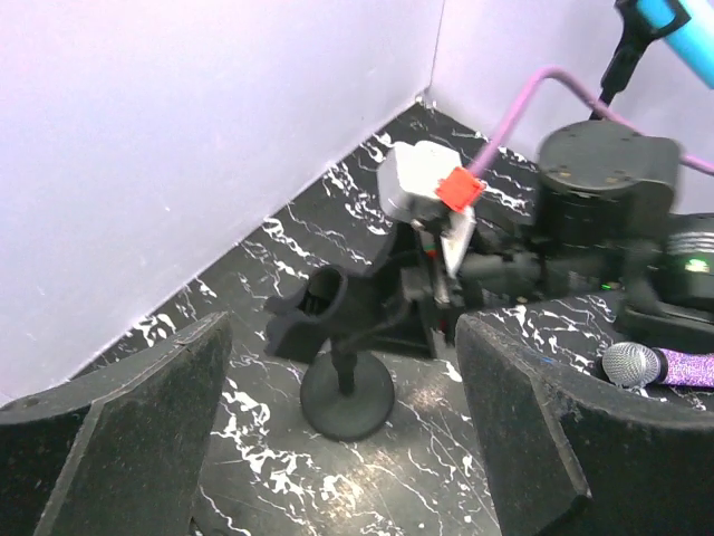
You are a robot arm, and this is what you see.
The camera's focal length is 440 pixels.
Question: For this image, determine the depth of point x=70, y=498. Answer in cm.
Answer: 6.5

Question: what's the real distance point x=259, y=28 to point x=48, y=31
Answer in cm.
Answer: 20.8

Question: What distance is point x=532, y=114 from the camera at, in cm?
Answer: 70.4

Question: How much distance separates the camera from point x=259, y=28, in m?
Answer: 0.467

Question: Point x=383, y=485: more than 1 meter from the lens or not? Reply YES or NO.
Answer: NO

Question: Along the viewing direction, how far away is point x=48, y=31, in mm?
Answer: 327

